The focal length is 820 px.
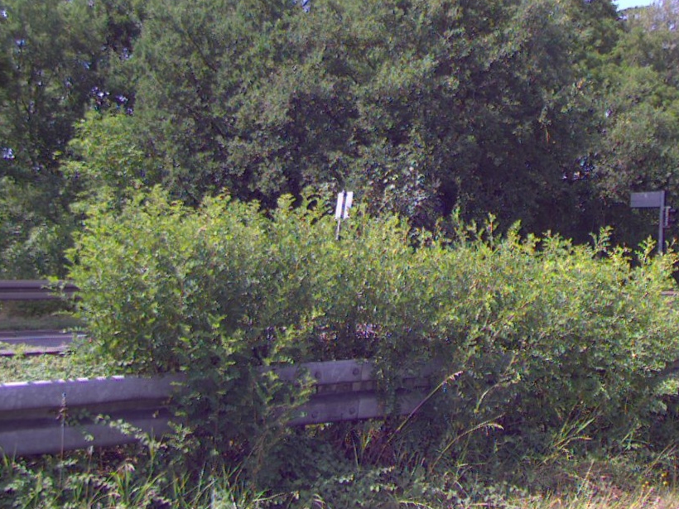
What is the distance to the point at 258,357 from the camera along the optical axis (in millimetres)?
3618

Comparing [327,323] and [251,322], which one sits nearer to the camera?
[251,322]

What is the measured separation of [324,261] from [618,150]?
27204mm

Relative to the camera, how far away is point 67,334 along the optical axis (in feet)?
12.6

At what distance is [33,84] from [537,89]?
2752cm

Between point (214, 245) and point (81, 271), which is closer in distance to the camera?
point (81, 271)

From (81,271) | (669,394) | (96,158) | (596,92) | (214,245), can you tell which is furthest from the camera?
(596,92)

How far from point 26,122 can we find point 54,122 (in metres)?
1.27

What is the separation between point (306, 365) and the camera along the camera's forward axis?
3.99 metres

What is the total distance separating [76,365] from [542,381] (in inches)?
97.3

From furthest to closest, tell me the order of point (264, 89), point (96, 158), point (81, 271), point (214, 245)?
point (96, 158) > point (264, 89) > point (214, 245) > point (81, 271)

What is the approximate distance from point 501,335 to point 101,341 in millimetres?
2052

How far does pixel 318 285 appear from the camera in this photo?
3981 millimetres

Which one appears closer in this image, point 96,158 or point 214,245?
point 214,245

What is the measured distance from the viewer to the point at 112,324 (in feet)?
11.8

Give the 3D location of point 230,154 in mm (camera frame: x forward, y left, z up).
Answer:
(24837, 3321, 2918)

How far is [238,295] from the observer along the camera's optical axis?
12.8ft

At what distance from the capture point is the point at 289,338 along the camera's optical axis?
12.7 feet

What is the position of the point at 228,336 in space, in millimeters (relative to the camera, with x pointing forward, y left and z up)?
(3764, 509, -364)

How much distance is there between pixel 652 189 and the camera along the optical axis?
25693 mm

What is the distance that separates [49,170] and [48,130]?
915 centimetres

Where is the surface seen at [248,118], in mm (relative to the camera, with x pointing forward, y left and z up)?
(24284, 2727, 3875)

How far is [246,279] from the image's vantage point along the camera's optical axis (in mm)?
3821
